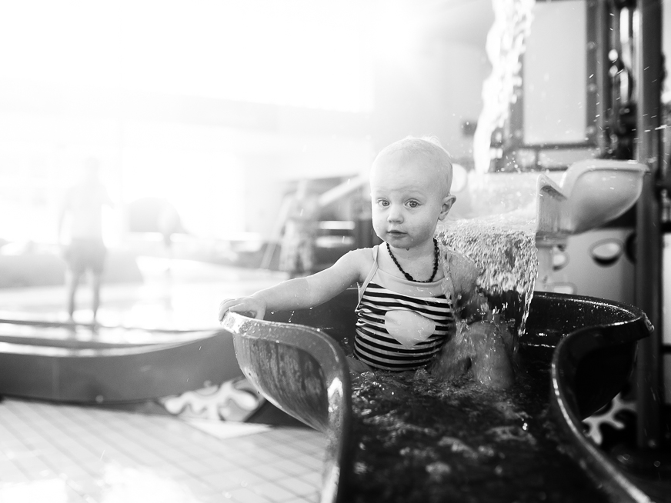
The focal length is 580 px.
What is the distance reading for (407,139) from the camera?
107 cm

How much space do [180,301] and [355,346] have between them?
173 inches

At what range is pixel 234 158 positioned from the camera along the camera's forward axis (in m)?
11.8

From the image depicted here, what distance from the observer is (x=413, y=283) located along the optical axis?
3.62 feet

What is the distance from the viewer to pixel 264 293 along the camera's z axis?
101 centimetres

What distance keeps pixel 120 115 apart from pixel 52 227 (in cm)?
289

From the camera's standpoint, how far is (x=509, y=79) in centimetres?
440

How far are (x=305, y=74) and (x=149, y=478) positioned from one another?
20.2 feet

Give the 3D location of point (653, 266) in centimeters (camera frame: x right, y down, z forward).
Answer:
(121, 6, 221)

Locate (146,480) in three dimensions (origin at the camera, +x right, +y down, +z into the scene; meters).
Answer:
(-0.62, 0.76, 1.90)

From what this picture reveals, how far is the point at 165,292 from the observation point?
5915 mm

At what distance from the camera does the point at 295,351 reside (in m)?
0.77

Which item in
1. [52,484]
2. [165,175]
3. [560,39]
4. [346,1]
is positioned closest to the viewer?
[52,484]

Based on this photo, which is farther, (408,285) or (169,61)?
(169,61)

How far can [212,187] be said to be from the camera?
11467 mm

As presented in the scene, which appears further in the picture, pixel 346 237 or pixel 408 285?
pixel 346 237

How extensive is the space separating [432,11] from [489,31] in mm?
814

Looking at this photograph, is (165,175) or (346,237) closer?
(346,237)

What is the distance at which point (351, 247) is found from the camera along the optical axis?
5818 mm

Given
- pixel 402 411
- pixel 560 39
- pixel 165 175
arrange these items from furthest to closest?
pixel 165 175 → pixel 560 39 → pixel 402 411

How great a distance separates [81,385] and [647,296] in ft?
8.29

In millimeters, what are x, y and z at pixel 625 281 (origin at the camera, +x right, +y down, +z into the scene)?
(1363, 139, 2734)

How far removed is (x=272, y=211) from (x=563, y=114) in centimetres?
829
